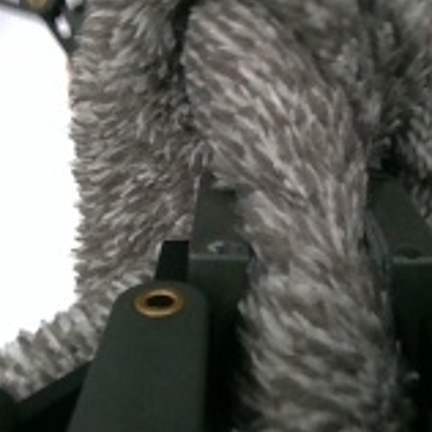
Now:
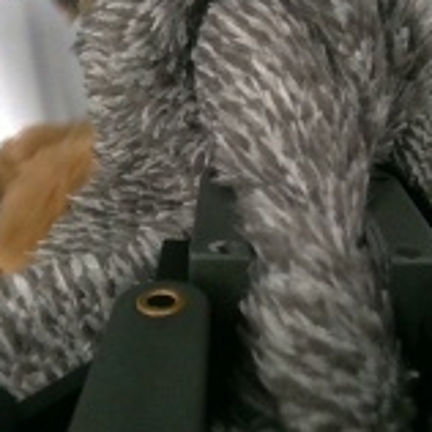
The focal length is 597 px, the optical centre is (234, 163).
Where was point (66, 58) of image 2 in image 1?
out of view
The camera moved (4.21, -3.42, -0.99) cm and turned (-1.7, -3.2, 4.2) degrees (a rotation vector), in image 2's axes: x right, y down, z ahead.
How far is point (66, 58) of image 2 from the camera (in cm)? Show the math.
Same point in image 1: out of view, so can't triangulate
Estimated depth: about 29.5 cm
